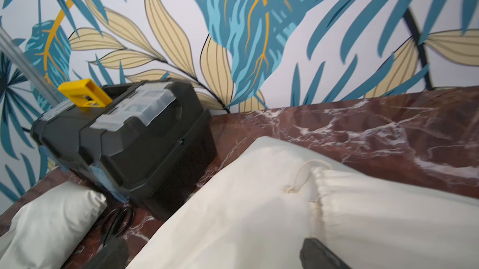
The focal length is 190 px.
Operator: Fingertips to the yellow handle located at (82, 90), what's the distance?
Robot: 36.7 cm from the fingertips.
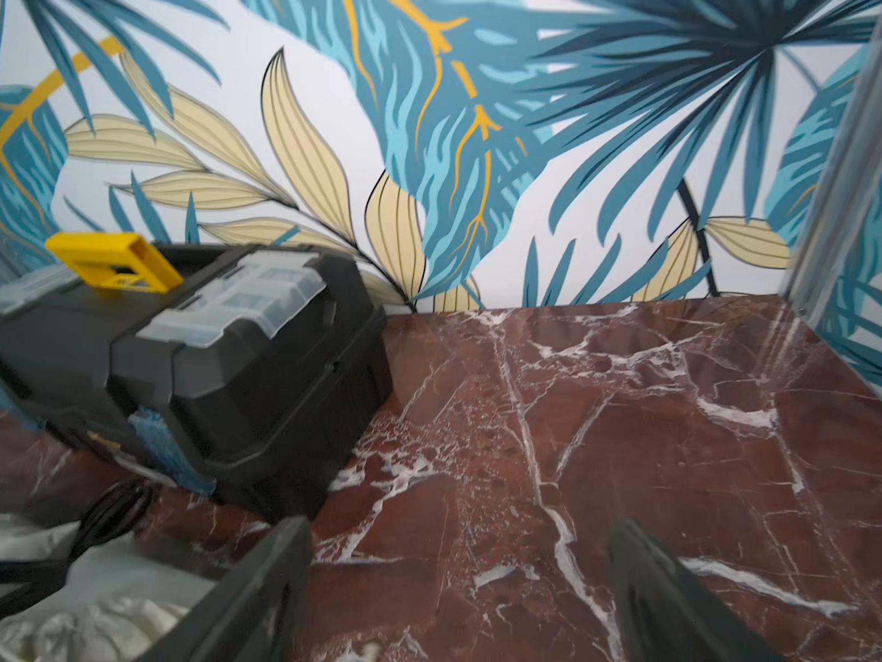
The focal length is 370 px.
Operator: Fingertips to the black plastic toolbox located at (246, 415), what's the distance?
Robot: 22.3 cm from the fingertips.
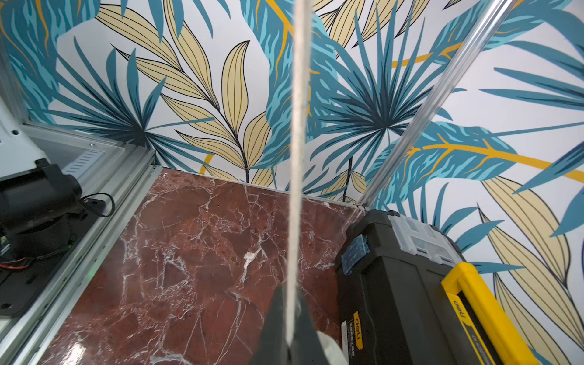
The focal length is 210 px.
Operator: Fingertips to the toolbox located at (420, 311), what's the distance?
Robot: 26.6 cm from the fingertips.
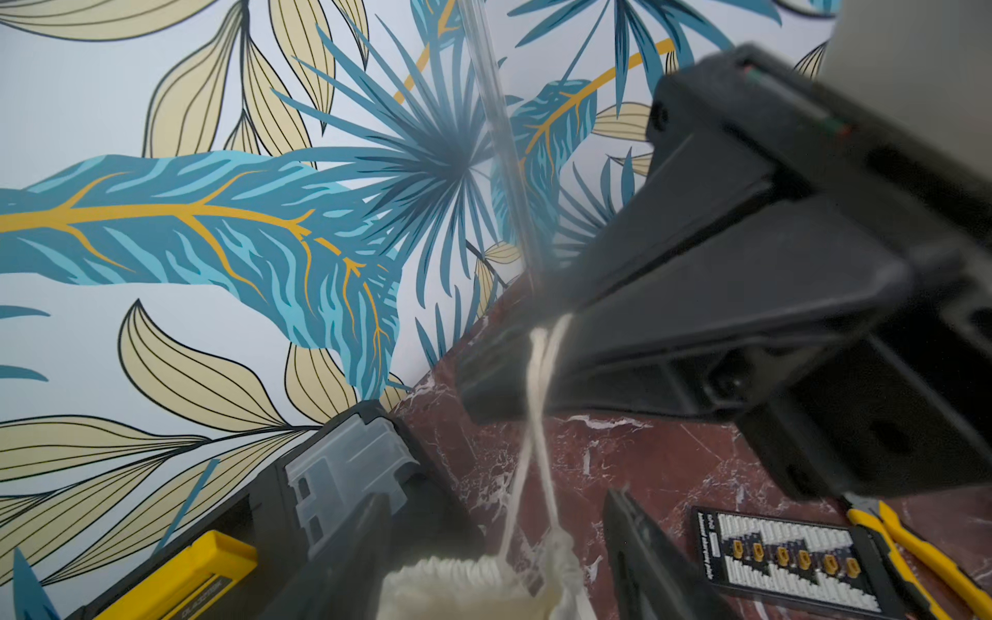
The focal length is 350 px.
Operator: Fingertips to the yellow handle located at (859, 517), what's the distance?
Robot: 44.6 cm from the fingertips.
